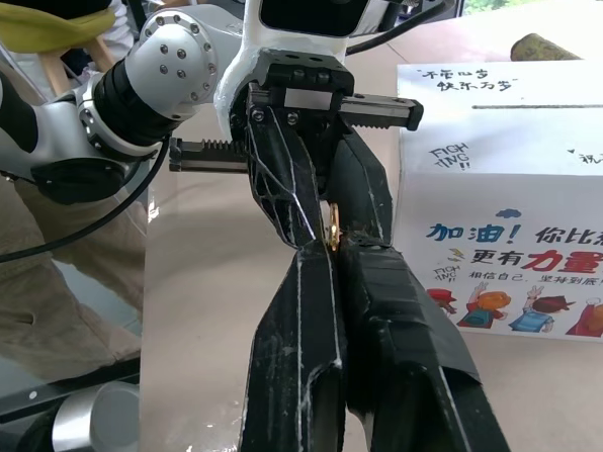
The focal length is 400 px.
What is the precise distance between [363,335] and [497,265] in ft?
0.70

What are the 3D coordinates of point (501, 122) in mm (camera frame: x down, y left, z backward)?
(-59, -115, -227)

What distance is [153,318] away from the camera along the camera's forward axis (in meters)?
0.31

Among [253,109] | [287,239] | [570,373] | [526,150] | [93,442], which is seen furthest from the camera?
[93,442]

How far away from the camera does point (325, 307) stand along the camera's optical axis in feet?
0.21

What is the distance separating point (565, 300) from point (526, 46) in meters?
0.37

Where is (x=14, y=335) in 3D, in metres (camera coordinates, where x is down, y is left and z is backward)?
(0.202, 0.530, -0.707)

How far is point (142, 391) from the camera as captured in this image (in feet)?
0.90

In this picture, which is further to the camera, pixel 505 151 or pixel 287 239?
pixel 505 151

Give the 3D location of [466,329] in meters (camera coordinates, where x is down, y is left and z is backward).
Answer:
(0.076, -0.121, -0.290)

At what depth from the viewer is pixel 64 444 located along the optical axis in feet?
1.16

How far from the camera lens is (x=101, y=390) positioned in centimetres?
38.7

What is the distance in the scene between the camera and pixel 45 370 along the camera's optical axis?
798mm

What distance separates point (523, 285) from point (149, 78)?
271mm

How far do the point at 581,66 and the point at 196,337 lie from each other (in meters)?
0.32

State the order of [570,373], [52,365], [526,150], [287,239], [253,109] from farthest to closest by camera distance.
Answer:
[52,365] → [570,373] → [526,150] → [253,109] → [287,239]

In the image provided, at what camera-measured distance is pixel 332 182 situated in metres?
0.17

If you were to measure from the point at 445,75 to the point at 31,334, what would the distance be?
2.687ft

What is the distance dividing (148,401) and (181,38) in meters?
0.24

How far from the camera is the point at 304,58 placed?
168 mm

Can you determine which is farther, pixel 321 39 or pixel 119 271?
pixel 119 271

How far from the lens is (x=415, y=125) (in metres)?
0.19

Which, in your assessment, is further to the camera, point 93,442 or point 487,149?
point 93,442
